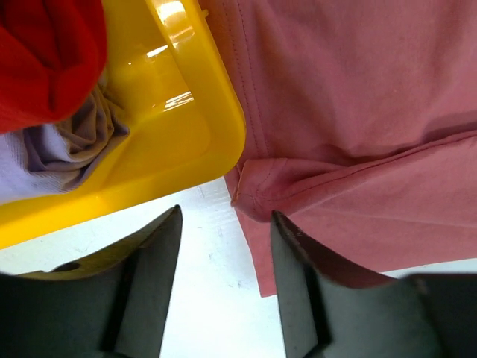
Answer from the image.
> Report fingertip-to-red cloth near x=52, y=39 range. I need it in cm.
10.0cm
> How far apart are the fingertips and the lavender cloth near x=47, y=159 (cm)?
8.1cm
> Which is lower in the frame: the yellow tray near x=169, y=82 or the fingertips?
the fingertips
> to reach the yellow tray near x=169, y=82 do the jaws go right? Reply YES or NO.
NO
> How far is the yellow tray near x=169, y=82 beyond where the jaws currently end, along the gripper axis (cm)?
5.1cm
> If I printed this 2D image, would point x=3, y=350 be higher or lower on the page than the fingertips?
lower
